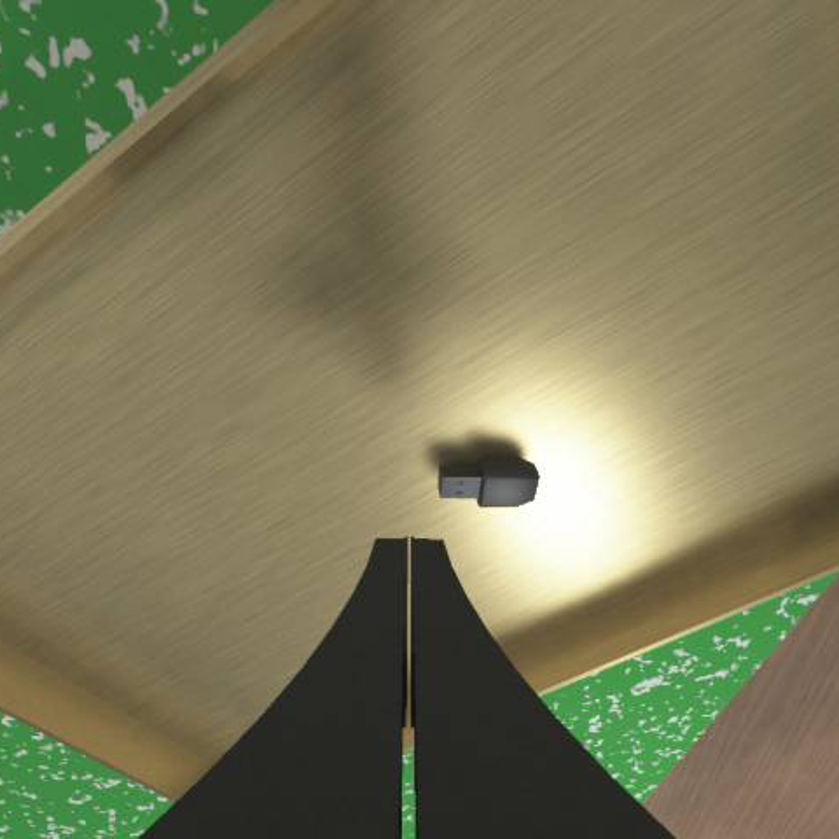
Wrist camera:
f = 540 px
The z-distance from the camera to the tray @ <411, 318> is 5.6 inches.
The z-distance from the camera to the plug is 6.2 inches.
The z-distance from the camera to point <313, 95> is 4.5 inches.
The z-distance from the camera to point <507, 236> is 5.2 inches.
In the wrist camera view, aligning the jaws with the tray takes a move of 0.0 inches right and 1.9 inches up.
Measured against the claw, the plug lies right.
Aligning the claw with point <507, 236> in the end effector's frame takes 1.0 inches right and 2.7 inches up.
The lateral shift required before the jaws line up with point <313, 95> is 0.8 inches left.
